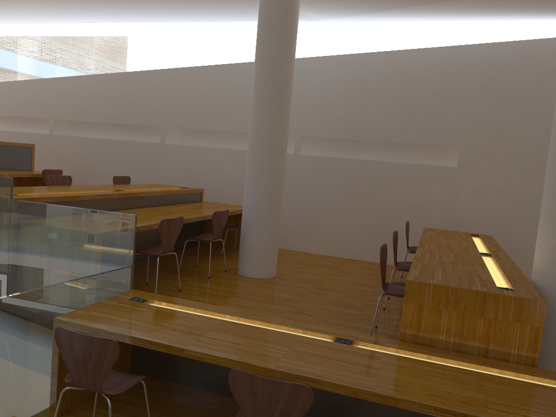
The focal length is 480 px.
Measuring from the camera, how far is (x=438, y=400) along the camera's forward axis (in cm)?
218

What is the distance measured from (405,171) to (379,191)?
0.43 meters

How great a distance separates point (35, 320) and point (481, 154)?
5333 millimetres

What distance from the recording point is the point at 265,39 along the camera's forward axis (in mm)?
4923

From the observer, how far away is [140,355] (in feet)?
11.4

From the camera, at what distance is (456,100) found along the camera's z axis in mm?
6138

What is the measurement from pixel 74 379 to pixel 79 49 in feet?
23.1

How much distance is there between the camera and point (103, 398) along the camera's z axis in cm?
311

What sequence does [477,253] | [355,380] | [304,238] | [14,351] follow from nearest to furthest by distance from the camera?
[355,380]
[14,351]
[477,253]
[304,238]

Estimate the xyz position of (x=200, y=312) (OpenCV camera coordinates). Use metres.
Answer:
(-0.51, 0.69, 3.17)

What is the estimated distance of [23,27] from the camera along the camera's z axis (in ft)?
27.7

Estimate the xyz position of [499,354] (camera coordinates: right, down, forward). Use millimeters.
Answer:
(1270, 838, 2756)

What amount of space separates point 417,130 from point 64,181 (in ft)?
14.7

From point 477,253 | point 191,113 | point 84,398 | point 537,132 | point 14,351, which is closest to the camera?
point 14,351

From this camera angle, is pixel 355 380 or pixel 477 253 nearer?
pixel 355 380

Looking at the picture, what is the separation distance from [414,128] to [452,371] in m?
4.34

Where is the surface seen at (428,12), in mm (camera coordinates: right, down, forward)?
(1843, -2403, 5910)

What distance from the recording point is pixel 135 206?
17.4ft

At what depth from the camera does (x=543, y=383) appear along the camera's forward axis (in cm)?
252

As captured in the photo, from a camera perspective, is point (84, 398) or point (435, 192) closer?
point (84, 398)

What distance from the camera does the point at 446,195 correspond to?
624cm

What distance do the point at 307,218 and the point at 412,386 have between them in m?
4.62

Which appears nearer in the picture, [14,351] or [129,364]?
[14,351]
